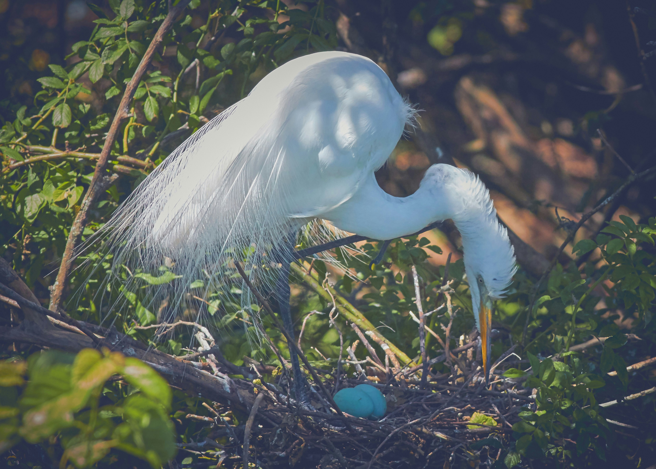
distance from the white bird at (303, 183) to the blue egg at (354, 402) is roughly 323 mm
The spot at (170, 107) lies at a distance from the spot at (260, 223) of about 388 mm.
Along the camera's viewing axis, the blue egg at (354, 402) is 852 mm out.
The estimated depth of the white bird from the camera is 837 mm.
